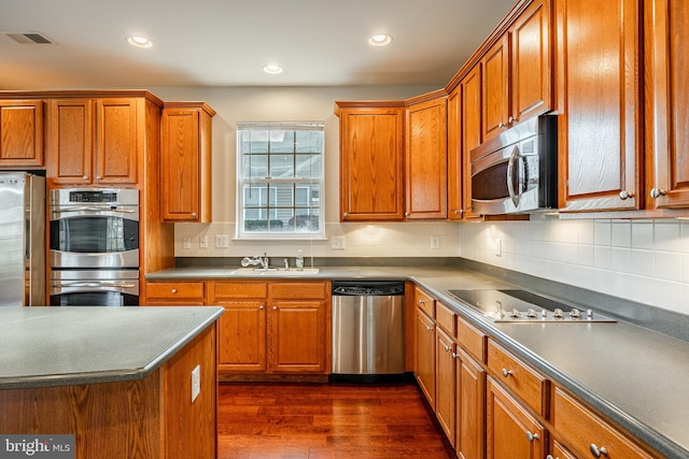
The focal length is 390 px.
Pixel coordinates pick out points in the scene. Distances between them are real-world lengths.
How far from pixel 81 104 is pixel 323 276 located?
2414 mm

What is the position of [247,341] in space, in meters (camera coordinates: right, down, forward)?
(-0.79, 0.91, 3.21)

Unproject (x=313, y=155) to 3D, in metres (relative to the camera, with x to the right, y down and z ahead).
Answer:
(-0.30, -0.73, 3.85)

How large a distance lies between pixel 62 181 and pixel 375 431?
10.1 feet

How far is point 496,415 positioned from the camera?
1.58 meters

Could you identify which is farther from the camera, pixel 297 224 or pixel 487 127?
pixel 297 224

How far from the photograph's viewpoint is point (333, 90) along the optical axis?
149 inches

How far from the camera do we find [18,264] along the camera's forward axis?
298 cm

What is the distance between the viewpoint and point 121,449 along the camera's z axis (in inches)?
48.8

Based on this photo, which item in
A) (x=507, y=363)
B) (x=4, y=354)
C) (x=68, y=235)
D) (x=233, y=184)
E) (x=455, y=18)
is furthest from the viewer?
(x=233, y=184)

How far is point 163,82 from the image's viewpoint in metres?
3.67

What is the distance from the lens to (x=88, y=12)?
2.51 m

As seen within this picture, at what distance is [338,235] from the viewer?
3797 mm

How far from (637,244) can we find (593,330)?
0.42 meters

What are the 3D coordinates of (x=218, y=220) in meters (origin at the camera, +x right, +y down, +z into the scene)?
(-1.22, -0.08, 3.79)

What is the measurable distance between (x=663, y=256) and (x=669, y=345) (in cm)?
35

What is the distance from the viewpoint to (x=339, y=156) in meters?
3.61

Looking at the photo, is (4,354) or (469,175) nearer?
(4,354)

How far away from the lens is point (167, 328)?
5.00 feet

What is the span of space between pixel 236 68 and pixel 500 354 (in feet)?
9.88

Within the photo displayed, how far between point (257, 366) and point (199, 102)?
2.33 m

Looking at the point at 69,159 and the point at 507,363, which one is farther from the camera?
the point at 69,159

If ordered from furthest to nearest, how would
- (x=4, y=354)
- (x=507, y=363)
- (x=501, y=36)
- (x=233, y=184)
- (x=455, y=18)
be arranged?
(x=233, y=184) → (x=455, y=18) → (x=501, y=36) → (x=507, y=363) → (x=4, y=354)
